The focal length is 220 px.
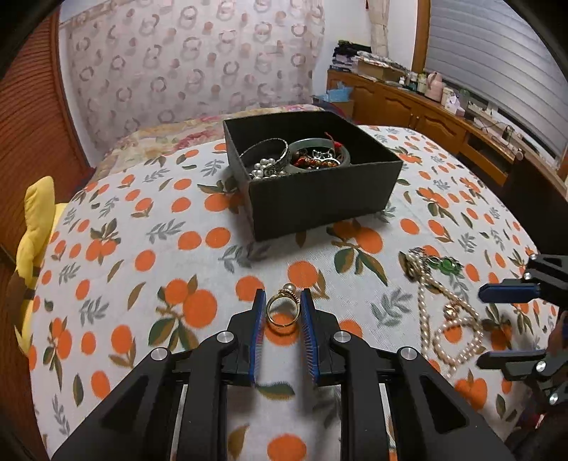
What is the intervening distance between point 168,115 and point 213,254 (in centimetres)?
200.0

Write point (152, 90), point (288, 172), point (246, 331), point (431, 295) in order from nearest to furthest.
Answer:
1. point (246, 331)
2. point (431, 295)
3. point (288, 172)
4. point (152, 90)

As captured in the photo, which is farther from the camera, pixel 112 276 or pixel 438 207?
pixel 438 207

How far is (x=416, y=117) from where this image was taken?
3.612ft

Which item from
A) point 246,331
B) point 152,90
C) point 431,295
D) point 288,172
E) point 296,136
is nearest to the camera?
point 246,331

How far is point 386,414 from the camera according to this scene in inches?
3.40

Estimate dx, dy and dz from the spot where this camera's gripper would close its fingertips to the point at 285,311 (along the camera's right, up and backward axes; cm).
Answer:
(0.2, -1.0, -0.3)

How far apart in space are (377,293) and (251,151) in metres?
0.19

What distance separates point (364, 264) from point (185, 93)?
2.03 m

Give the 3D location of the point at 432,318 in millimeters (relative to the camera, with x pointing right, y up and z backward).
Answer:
(110, -57, -127)

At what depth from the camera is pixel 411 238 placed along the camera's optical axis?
17.6cm

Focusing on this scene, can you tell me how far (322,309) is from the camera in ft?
0.44

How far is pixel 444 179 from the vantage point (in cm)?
25.5

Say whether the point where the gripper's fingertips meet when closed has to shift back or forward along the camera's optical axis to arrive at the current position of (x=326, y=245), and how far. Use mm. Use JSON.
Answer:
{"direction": "forward", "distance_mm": 38}

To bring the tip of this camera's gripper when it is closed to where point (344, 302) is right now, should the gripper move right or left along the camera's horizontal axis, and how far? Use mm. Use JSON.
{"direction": "right", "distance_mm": 41}

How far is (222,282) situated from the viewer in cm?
14.5

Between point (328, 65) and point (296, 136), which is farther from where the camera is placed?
point (328, 65)

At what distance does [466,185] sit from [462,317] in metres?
0.25

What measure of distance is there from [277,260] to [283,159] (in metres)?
0.10

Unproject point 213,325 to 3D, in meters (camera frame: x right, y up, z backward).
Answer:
(-0.044, -0.052, -0.125)

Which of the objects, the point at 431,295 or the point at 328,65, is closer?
the point at 431,295

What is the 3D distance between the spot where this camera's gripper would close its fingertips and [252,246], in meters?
0.05

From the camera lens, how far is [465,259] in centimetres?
16.1

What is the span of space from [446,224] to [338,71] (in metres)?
2.18

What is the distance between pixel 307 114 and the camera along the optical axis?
21.9 cm

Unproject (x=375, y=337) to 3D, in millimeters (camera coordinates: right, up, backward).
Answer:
(59, -61, -122)

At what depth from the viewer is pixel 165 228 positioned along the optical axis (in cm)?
17.6
